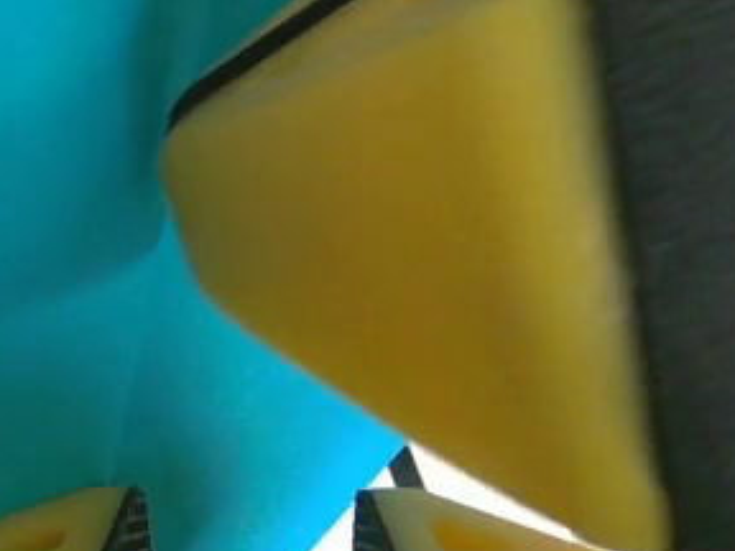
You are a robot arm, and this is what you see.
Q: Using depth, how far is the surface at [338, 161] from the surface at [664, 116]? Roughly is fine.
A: About 2 cm, straight-line.
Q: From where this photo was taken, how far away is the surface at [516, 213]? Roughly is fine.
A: It's roughly 5 cm from the lens.
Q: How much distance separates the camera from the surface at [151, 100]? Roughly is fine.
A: About 9 cm from the camera.
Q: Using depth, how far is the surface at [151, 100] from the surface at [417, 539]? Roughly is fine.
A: Straight line: 5 cm.
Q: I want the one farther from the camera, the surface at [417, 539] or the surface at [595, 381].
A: The surface at [417, 539] lies farther out.
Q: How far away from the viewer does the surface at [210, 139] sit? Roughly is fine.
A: The camera is 7 cm from the surface at [210, 139].
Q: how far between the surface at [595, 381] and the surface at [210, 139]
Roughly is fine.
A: roughly 3 cm
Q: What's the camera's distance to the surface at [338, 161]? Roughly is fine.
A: About 6 cm from the camera.
